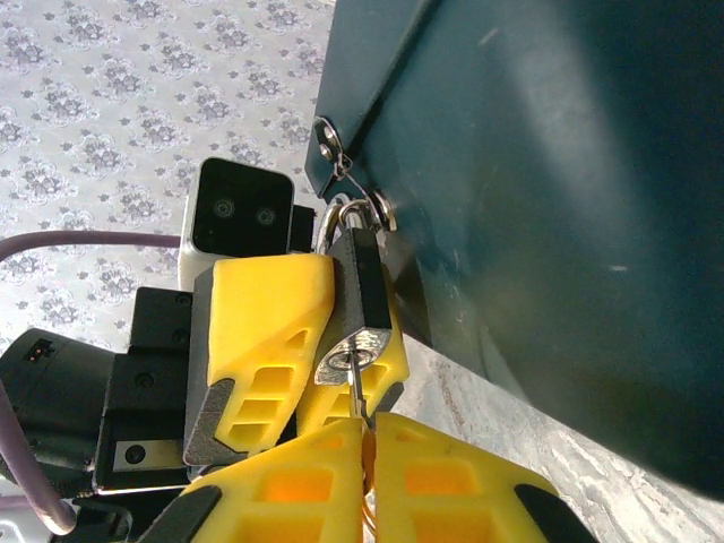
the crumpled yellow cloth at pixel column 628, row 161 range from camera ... not in frame
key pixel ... column 356, row 390
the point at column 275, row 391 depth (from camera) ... 11.8 centimeters
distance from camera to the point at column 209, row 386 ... 10.7 centimeters
